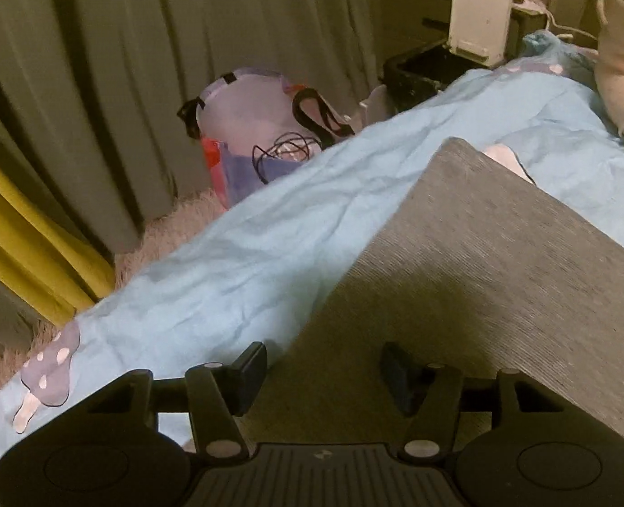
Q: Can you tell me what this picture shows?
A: A black gripper is held over a grey-brown piece of fabric on a light blue cloth with mushroom designs, with a bag, cables and curtains in the background.
Q: What's the distance between pixel 273,389 and pixel 531,71? I need it in centimetres.
A: 35 cm.
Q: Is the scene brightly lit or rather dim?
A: Rather dim
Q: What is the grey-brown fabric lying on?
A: A light blue patterned cloth, like bedding
